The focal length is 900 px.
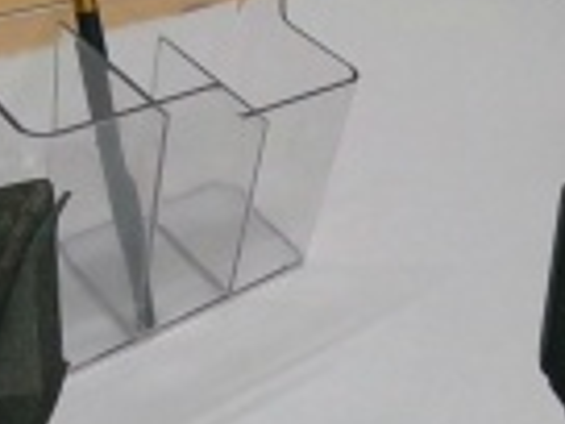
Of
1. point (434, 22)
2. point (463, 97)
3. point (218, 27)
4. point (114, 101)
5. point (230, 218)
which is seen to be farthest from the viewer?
point (434, 22)

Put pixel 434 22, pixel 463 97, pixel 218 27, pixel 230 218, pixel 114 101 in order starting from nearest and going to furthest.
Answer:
1. pixel 114 101
2. pixel 230 218
3. pixel 218 27
4. pixel 463 97
5. pixel 434 22

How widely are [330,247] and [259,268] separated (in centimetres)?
4.4

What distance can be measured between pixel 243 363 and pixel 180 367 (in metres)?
0.022

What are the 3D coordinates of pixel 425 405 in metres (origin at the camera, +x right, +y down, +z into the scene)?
(0.049, 0.067, 0.315)

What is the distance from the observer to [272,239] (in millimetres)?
331

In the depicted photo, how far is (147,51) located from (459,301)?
0.511 feet

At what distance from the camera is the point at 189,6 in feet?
1.022

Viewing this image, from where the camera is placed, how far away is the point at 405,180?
41.8 centimetres

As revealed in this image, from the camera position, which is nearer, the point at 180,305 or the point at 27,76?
the point at 27,76

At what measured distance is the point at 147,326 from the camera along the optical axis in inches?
12.11

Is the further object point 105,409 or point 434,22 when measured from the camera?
point 434,22

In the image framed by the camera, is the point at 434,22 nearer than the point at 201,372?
No

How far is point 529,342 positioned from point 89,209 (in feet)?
0.610

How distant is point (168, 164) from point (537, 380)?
0.165m

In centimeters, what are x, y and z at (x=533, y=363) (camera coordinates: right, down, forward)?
(9.2, 5.6, 34.2)

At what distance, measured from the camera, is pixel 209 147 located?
270mm

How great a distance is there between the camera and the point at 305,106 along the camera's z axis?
29.2cm

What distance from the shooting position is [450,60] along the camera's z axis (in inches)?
20.41

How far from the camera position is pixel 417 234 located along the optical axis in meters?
0.389

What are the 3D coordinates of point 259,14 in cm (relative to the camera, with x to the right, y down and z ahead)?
(-0.9, -7.2, 32.7)

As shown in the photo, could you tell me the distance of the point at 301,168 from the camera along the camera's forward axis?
0.313 m

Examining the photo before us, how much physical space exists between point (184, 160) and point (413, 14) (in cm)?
32.5
